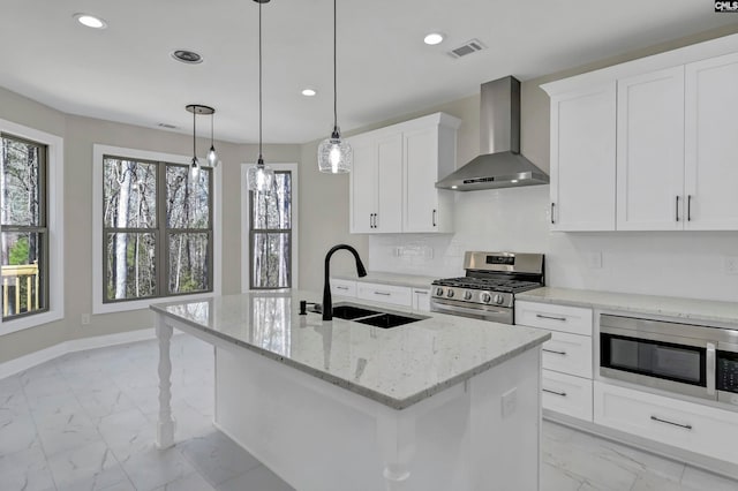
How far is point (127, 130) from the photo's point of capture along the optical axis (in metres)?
5.07

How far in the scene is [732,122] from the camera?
2.44 meters

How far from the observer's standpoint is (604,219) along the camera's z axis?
2906 millimetres

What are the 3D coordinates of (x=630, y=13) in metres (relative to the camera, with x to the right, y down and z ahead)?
(1.59, -1.41, 2.51)

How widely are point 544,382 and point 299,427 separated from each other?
1775 millimetres

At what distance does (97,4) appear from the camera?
2.42m

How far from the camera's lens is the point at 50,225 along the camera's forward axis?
4.52 m

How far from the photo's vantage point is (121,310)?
5.07 metres

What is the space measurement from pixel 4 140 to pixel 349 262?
12.6 feet

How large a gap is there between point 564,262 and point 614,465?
153 cm

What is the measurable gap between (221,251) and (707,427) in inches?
211

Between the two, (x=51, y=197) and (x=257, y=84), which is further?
(x=51, y=197)

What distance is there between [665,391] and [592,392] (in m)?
0.41

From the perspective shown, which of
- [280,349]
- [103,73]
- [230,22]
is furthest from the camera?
[103,73]

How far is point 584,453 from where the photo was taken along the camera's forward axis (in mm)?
2531

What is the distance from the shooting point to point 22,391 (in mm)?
3508

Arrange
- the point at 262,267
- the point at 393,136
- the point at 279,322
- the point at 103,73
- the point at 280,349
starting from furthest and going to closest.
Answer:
the point at 262,267 > the point at 393,136 > the point at 103,73 > the point at 279,322 > the point at 280,349

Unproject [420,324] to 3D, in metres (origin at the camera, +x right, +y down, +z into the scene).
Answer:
(0.25, 0.38, 2.01)

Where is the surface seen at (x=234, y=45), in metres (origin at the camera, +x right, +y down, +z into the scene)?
(-0.95, -1.42, 2.93)

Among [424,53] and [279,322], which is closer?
[279,322]

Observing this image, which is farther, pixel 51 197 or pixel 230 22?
pixel 51 197

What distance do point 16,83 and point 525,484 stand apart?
4935 mm

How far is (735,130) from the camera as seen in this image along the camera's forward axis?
243 centimetres
